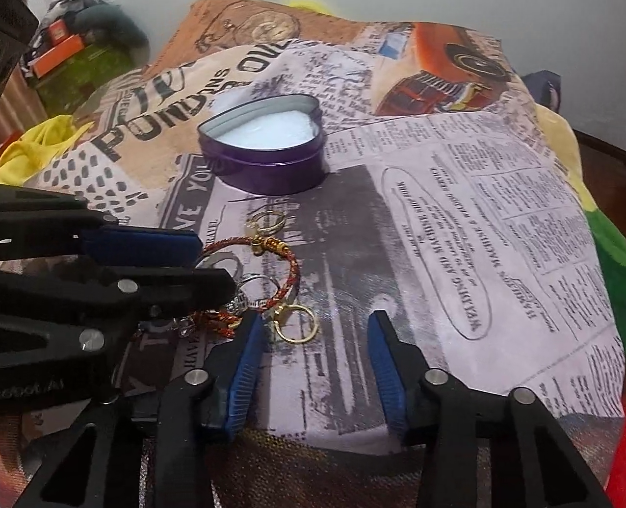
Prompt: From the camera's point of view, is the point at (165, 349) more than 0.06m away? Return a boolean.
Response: true

